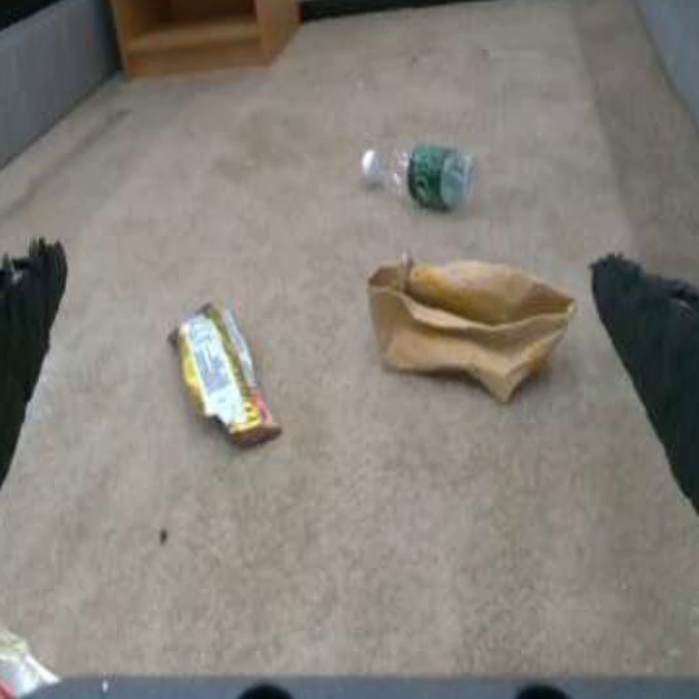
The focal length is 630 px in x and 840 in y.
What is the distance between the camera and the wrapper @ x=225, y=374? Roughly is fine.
25 inches
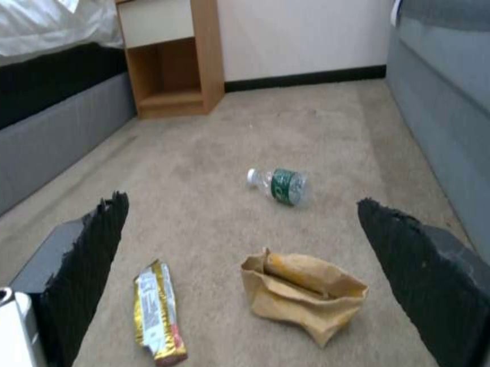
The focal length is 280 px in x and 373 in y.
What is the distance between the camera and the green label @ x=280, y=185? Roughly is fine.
26 inches
